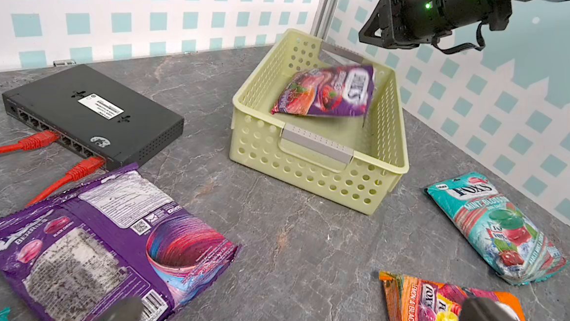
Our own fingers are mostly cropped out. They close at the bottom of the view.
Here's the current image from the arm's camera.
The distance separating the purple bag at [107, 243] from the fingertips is 9.0 inches.
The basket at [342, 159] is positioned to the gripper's right.
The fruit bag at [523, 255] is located 16.4 inches from the end effector's fingertips.
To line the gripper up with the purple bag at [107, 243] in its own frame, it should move 6.0 inches left and 4.1 inches down.
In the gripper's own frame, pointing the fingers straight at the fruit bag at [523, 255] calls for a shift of 10.7 inches right and 8.5 inches down.
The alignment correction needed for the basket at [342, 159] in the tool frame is 1.9 inches right and 3.8 inches down.
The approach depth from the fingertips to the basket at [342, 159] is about 9.5 inches.
